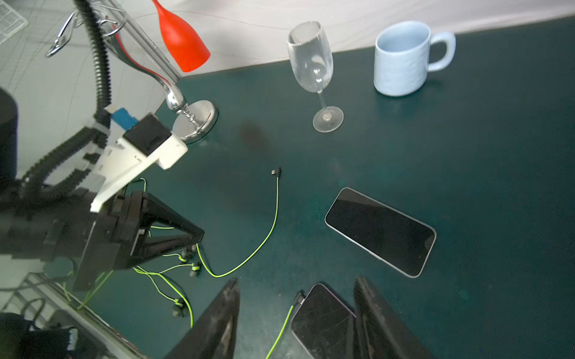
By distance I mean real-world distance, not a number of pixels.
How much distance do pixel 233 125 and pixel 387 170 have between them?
1.344 feet

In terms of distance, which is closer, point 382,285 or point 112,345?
point 382,285

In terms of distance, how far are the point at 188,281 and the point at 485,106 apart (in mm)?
598

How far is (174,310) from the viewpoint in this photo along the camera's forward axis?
34.8 cm

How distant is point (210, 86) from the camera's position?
28.31 inches

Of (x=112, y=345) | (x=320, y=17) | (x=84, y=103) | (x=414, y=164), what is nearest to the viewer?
(x=414, y=164)

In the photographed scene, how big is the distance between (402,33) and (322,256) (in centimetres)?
41.8

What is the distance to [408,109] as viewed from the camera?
39.0 centimetres

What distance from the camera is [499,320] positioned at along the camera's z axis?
0.720 ft

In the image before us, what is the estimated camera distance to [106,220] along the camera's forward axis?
173 millimetres

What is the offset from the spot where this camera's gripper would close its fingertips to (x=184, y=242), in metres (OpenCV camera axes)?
(-0.128, 0.023, 0.142)

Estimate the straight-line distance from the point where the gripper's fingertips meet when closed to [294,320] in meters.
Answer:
0.236

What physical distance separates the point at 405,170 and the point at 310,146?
18.5 cm

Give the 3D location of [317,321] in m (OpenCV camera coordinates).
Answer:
(0.034, 0.185, 0.274)

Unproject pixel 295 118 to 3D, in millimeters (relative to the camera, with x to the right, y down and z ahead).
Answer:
(8, -131, 488)

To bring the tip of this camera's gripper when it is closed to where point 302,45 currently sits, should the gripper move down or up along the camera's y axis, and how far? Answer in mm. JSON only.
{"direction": "up", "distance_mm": 242}

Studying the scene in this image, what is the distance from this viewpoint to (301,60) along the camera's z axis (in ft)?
1.098

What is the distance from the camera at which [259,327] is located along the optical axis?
298 millimetres

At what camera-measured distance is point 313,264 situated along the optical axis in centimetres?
31.3

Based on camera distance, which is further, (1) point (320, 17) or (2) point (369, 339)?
(1) point (320, 17)

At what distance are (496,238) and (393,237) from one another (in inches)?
4.59

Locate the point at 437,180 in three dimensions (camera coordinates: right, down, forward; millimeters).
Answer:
(223, 6, 310)

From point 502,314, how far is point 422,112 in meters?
0.297

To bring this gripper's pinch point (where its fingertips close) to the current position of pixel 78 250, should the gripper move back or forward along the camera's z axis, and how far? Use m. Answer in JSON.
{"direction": "forward", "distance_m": 0.077}

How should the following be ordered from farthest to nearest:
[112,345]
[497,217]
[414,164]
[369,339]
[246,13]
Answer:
[246,13], [112,345], [414,164], [497,217], [369,339]

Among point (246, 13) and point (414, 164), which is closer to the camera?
point (414, 164)

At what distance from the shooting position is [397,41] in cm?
39.8
